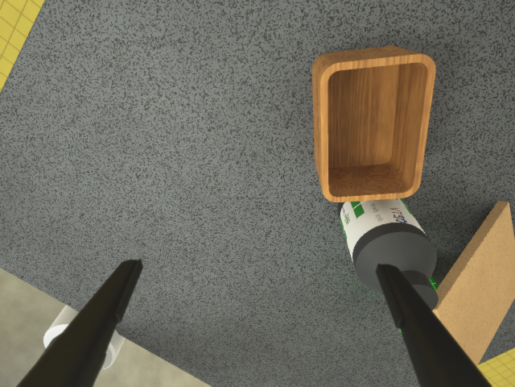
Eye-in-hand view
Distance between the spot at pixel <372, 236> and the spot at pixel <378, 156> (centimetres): 8.3
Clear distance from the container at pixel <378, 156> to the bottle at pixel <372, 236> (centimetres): 1.1
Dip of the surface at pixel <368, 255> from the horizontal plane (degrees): 57
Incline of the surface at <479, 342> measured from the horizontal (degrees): 42
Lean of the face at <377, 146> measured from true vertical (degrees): 90
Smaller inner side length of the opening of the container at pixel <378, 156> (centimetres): 6.1
